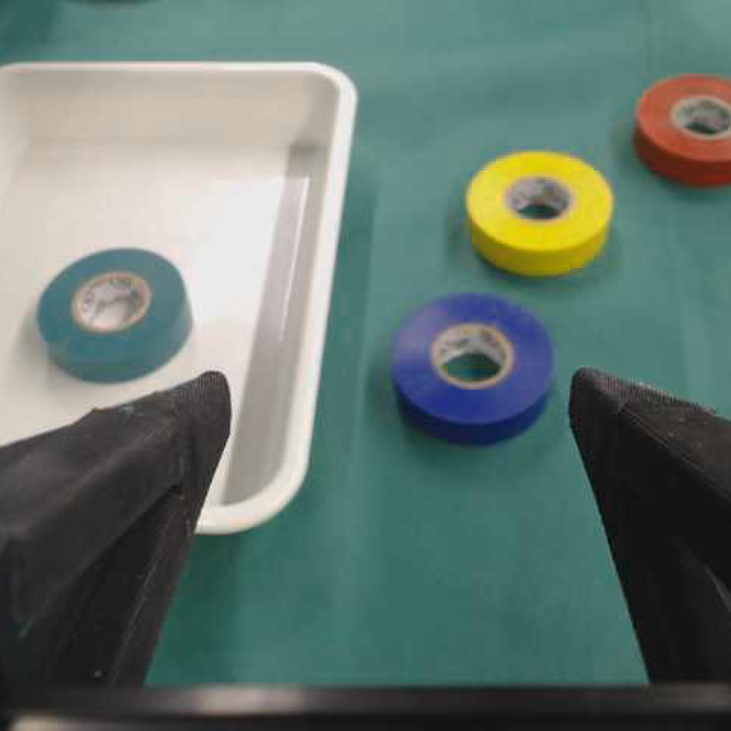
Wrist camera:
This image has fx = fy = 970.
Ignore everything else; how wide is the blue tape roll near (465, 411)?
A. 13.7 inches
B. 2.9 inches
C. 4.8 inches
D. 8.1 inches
B. 2.9 inches
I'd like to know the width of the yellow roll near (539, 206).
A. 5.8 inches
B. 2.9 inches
B. 2.9 inches
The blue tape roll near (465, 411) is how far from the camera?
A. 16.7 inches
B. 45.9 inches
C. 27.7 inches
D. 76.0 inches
A. 16.7 inches
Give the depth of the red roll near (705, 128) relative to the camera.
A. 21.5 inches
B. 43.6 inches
A. 21.5 inches
